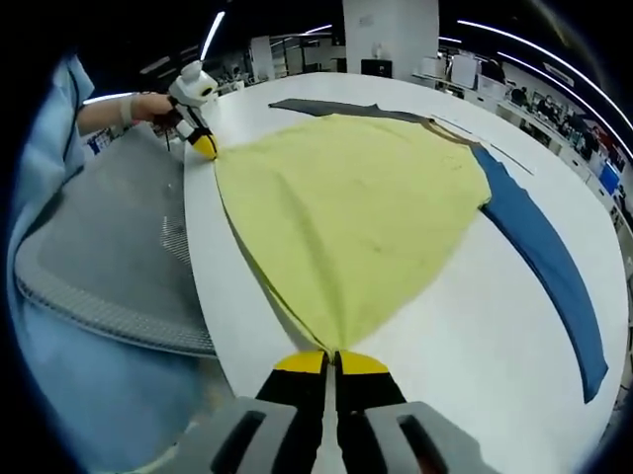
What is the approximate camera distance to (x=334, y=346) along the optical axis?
119 mm

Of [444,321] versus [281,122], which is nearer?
[444,321]

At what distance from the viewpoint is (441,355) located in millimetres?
108

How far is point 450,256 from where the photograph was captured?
0.149 m

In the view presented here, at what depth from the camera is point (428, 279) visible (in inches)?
5.46

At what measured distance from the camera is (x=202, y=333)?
13.4 cm

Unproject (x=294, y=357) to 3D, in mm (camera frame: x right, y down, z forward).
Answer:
(-16, 52, 91)

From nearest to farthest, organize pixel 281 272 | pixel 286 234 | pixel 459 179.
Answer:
pixel 281 272, pixel 286 234, pixel 459 179

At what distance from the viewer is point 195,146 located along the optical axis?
10.75 inches

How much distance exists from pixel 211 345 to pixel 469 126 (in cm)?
62.0

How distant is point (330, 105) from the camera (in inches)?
17.07

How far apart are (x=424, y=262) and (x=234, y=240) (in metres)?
0.166

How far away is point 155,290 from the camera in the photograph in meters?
0.126

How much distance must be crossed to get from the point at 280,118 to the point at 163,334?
472 mm

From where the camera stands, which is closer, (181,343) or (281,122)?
(181,343)

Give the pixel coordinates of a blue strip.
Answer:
[543, 257]

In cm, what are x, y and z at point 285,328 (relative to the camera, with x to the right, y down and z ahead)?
(-2.8, 5.2, 13.2)

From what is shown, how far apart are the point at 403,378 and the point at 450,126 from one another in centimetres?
48.8
